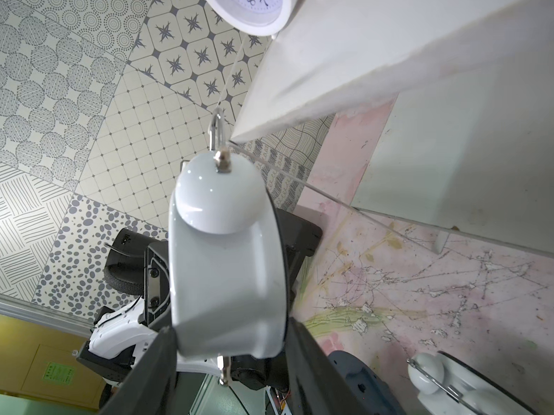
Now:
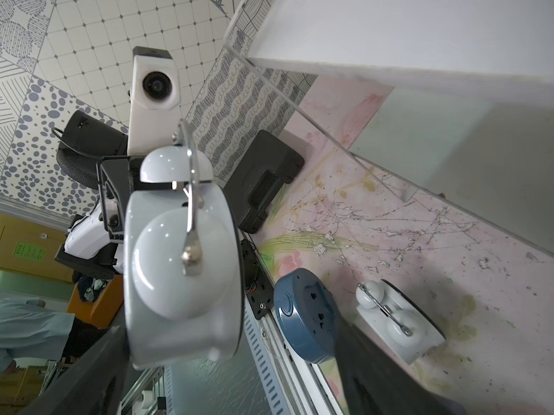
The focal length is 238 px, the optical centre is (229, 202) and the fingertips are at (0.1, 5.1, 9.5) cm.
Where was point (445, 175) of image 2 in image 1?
[454, 205]
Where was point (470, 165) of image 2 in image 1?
[474, 189]
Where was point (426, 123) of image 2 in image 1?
[417, 163]
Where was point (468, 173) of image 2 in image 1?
[475, 198]
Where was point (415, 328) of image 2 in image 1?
out of view
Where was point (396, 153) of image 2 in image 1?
[398, 197]
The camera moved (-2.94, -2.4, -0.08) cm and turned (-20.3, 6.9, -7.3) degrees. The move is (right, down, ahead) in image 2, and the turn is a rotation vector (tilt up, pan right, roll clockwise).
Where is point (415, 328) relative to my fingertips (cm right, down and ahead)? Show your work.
Same point in image 1: out of view, so can't triangulate
Depth ≈ 24.5 cm
Right of the camera ≈ 19.3 cm
Down from the camera ≈ 12.1 cm
Offset = (right, down, depth) − fingertips = (19.3, 12.1, 24.5) − (0.1, 5.1, 9.5) = (19.2, 7.0, 15.0) cm
Would the fingertips close on that exact spot? no
